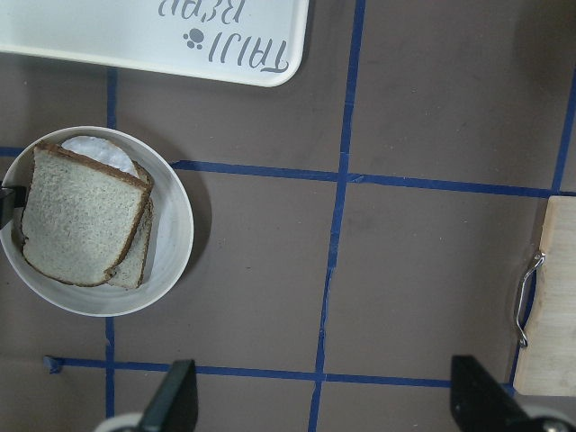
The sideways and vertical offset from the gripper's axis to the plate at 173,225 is 137 mm left and 16 mm up.
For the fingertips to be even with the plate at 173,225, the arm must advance 290 mm.
